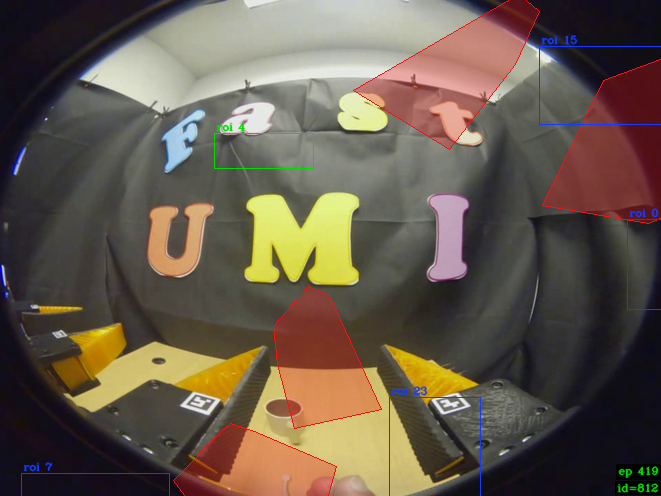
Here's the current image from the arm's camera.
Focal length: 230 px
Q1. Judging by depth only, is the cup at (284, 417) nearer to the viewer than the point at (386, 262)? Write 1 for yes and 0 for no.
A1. 1

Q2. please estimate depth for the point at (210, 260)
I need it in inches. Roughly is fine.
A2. ~25 in.

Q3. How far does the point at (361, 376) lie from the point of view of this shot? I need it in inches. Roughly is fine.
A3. ~23 in.

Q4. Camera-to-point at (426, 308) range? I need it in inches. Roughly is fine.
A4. ~24 in.

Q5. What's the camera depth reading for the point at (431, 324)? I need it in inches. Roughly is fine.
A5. ~24 in.

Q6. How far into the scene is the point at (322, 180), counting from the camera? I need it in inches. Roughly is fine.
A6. ~26 in.

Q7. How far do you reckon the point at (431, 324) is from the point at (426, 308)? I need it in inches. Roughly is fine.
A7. ~3 in.

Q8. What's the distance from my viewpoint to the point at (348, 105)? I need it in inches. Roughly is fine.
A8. ~27 in.

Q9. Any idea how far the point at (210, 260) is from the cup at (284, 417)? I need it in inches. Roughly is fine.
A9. ~22 in.

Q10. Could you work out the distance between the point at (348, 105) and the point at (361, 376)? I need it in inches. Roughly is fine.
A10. ~44 in.

